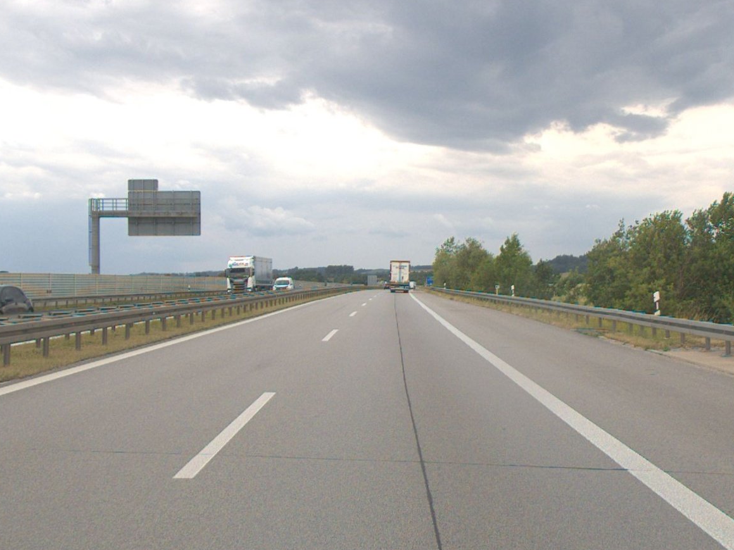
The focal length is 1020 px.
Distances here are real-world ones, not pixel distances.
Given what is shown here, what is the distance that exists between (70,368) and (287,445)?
8.61 metres

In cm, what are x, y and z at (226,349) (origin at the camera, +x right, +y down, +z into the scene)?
(-299, 150, 2189)

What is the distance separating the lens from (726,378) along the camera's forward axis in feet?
54.4

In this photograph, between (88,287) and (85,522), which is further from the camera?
(88,287)

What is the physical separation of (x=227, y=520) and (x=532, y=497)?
2.23 meters

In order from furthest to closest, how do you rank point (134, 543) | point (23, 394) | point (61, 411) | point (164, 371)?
1. point (164, 371)
2. point (23, 394)
3. point (61, 411)
4. point (134, 543)

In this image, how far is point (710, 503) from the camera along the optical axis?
23.1ft

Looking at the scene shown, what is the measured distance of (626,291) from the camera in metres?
42.1

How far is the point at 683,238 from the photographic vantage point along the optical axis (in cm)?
4515

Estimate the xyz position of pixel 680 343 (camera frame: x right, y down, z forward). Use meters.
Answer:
(7.35, 1.53, 23.72)

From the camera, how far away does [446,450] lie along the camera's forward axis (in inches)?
363

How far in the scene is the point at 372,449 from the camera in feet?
30.0

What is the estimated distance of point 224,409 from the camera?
39.0 ft

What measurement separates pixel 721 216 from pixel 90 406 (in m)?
35.3

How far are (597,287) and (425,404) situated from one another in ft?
108

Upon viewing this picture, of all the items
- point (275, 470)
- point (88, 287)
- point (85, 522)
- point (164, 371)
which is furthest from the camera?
point (88, 287)

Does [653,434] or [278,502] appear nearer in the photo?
[278,502]

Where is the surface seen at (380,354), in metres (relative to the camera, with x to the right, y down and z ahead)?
(0.27, 1.53, 20.53)

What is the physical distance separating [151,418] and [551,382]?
22.2ft

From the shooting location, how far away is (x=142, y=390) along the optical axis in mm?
13827

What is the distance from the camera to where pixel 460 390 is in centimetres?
1424

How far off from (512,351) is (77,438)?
1397 cm

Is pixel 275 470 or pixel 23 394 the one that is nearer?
pixel 275 470
